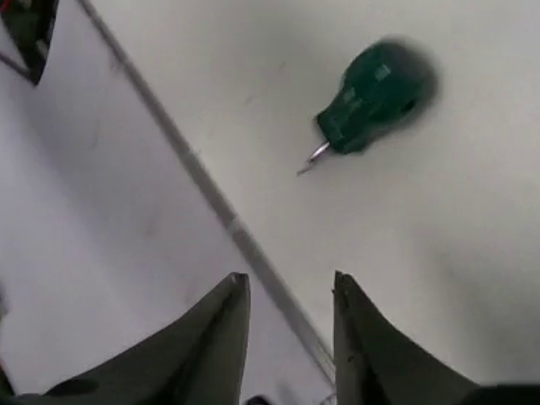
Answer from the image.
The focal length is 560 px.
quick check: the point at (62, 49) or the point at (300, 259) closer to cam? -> point at (300, 259)
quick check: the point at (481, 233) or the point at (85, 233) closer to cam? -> point at (481, 233)
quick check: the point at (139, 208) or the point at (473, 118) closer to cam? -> point at (473, 118)
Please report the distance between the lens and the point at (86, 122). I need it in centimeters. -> 50.2
